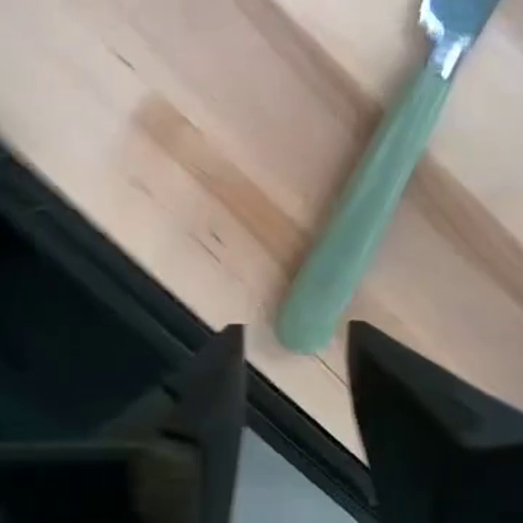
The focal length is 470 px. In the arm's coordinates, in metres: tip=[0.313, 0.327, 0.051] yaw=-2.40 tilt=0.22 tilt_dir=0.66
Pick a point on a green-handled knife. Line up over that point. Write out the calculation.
Green-handled knife: pixel (369, 196)
Where the gripper would land: (318, 267)
Gap right in the picture ≈ 0.014 m
Gap up in the picture ≈ 0.025 m
Picture right, in the arm's axes = (cos(yaw), sin(yaw)) = (cos(-2.40), sin(-2.40)) = (-0.737, -0.675)
Picture up, in the arm's axes = (-sin(yaw), cos(yaw)) = (0.675, -0.737)
Move = gap right × picture right + gap up × picture up = 0.014 × (-0.737, -0.675) + 0.025 × (0.675, -0.737) = (0.007, -0.028) m
Target = tip + move = (0.313, 0.327) + (0.007, -0.028) = (0.320, 0.299) m
Distance to move = √(0.007² + (-0.028)²) = 0.029 m
Lined up before moving (within 0.02 m)? 0.029 ≥ 0.02, so no
